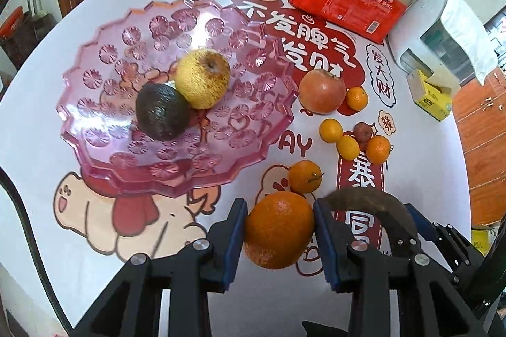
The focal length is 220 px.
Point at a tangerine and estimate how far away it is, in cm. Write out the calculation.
Pixel: (306, 175)
Edge pixels: (288, 177), (322, 177)
Apparent span = 322 - 288 = 34 px
Real span ~ 4.0 cm
Distance from the camera = focal length * real span / apparent span = 220 * 4.0 / 34 = 25.9 cm
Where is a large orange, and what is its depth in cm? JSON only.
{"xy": [281, 222], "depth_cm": 10.0}
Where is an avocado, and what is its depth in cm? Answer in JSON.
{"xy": [162, 110], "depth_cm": 18.5}
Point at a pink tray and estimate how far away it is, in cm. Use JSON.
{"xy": [133, 51], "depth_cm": 22.2}
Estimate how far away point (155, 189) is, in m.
0.145
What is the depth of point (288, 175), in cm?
25.4
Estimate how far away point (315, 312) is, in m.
0.209
